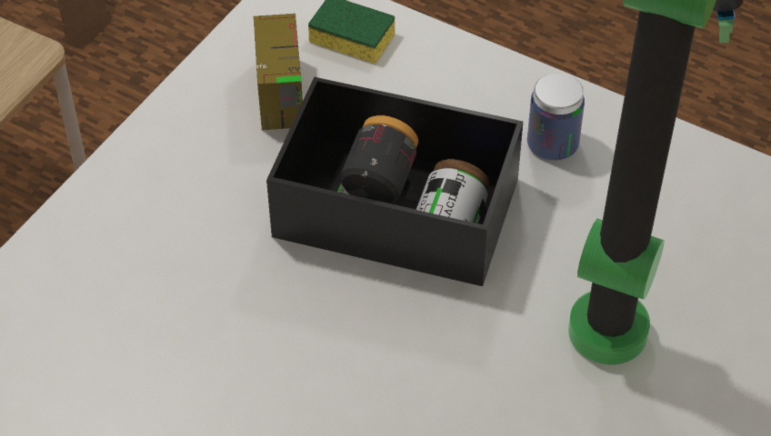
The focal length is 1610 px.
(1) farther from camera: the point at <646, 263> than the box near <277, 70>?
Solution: no
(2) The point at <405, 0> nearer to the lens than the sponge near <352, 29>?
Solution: no
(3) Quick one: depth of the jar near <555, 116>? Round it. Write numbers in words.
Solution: two hundred twenty-three centimetres
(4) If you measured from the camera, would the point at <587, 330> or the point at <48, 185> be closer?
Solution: the point at <587, 330>
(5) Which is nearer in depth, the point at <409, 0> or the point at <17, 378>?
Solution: the point at <17, 378>
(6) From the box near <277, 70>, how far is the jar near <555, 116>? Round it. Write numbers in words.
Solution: forty centimetres
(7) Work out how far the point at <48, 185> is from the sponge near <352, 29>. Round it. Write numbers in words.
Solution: one hundred thirty-two centimetres
